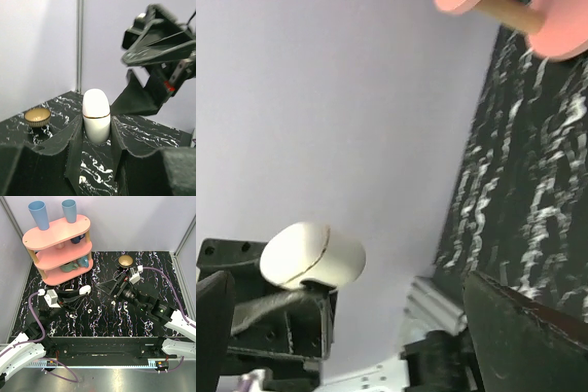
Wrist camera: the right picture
Does the case at pixel <311, 256> have a width larger than 6 centimetres?

No

Need to know how long the case at pixel <311, 256> is before moving on.

5.5 centimetres end to end.

What depth does the camera see the case at pixel <311, 256> at?

Maybe 18.4 centimetres.

